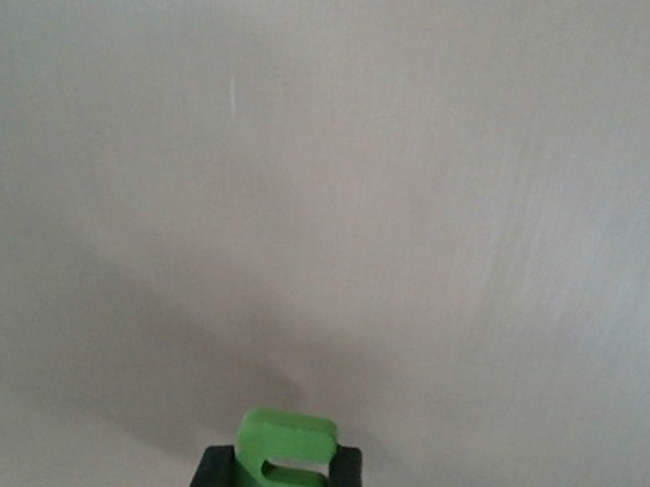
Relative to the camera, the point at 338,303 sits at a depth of 0.169 m.
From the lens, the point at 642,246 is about 0.165 m away.
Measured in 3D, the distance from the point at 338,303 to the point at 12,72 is 0.104 m.
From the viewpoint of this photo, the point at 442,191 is 0.165 m away.
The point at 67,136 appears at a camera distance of 0.165 m.
